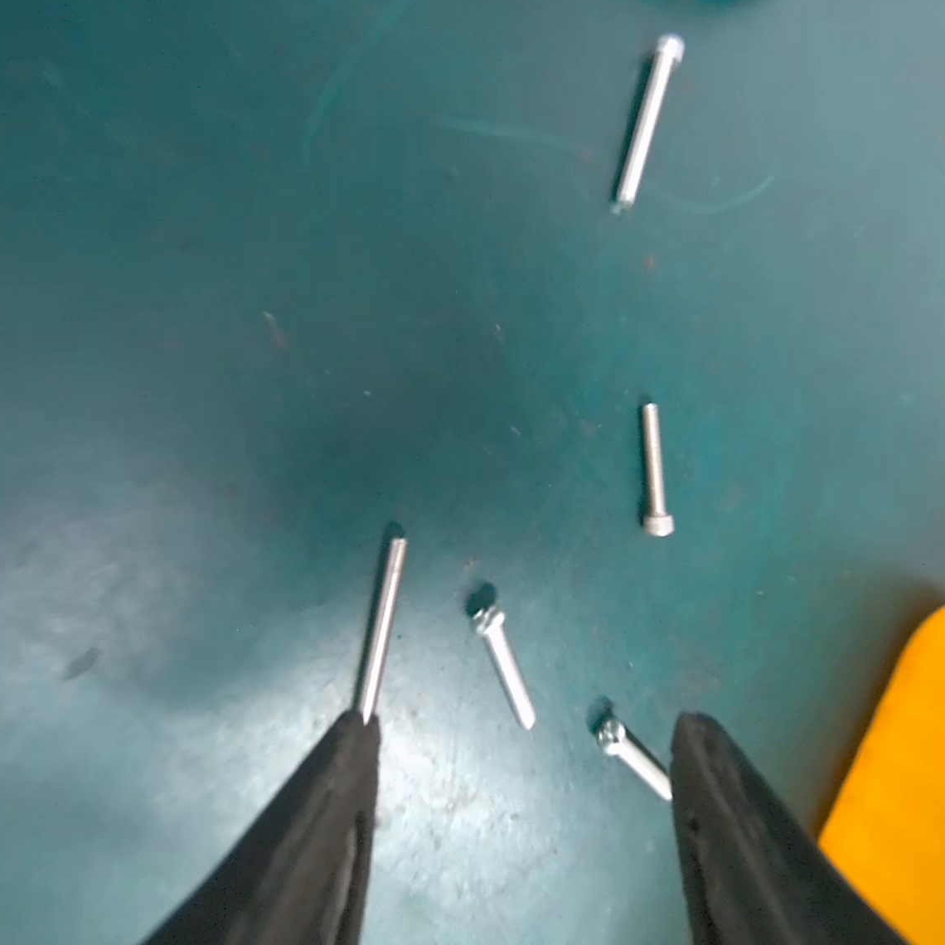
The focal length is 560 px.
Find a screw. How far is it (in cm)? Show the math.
Position in the image: (488, 622)
Edges: (484, 608), (535, 717)
Size in the image = sqrt((535 - 484)**2 + (717 - 608)**2) = 120 px
True size ~ 3.2 cm
Distance = focal length * true size / size in the image = 560 * 3.2 / 120 = 14.9 cm
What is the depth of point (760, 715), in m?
0.180
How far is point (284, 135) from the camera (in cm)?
12.3
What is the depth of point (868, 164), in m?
0.188
